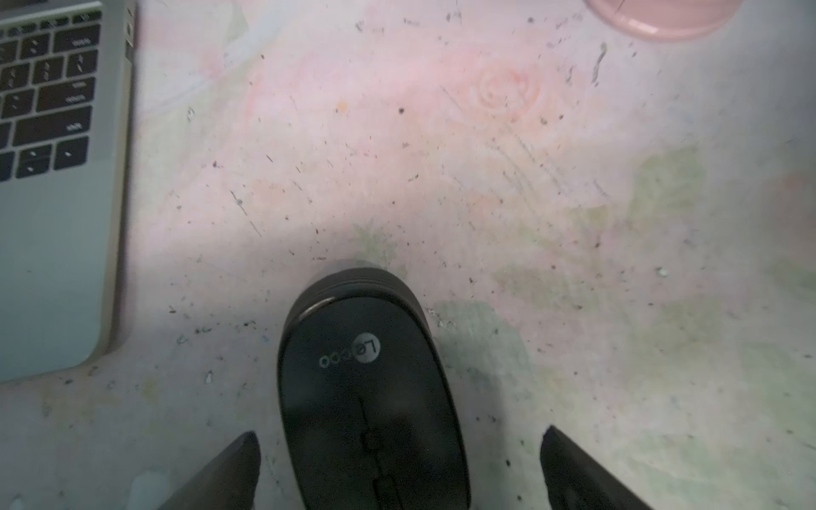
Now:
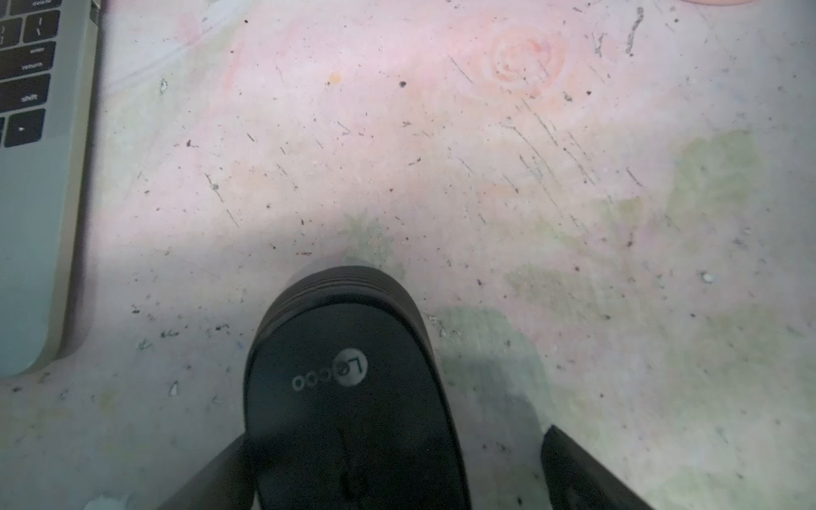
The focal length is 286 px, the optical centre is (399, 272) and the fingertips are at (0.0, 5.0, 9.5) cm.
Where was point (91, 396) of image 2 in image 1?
[135, 386]
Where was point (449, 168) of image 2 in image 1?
[442, 183]
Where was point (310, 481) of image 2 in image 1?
[334, 441]
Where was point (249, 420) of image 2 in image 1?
[284, 393]
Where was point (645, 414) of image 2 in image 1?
[612, 388]
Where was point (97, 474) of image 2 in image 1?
[143, 452]
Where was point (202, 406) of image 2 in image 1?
[234, 391]
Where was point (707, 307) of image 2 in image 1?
[662, 297]
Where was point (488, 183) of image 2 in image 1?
[477, 195]
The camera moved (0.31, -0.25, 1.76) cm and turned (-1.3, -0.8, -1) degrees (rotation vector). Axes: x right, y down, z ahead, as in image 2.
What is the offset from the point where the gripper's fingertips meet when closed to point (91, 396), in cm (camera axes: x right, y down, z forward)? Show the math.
Match in image 1: (135, 386)
Lens distortion: small
Corrected for the turn = (135, 386) rotated by (1.3, 0.8, 1) degrees = (143, 373)
Parallax in x = 143 − 91 = 52 px
Pixels from centre = 143 − 399 = -256 px
Depth = (focal length × move right − pixels from centre × move ahead) ÷ parallax = (286 × 0.31 − (-256) × 1.76) ÷ 52 = (88.66 − (-450.56)) ÷ 52 = 539.22 ÷ 52 = 10.4 cm
Right of the camera ≈ -11.2 cm
Down from the camera ≈ 4.2 cm
Offset = (right, down, depth) − fingertips = (-11.2, 4.2, 10.4) − (0.0, 5.0, 9.5) = (-11.2, -0.8, 0.9) cm
Is that point where the fingertips would close? no
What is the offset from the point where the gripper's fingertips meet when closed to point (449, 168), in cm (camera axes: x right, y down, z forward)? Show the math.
Match in image 1: (442, 183)
Lens distortion: small
Corrected for the turn = (442, 183) rotated by (1.3, 0.8, 1) degrees = (448, 176)
Parallax in y = 176 − 168 = 8 px, too small to triangulate
Depth ≈ 11.8 cm
Right of the camera ≈ 2.1 cm
Down from the camera ≈ -4.0 cm
Offset = (right, down, depth) − fingertips = (2.1, -4.0, 11.8) − (0.0, 5.0, 9.5) = (2.1, -9.0, 2.3) cm
Is that point where the fingertips would close? no
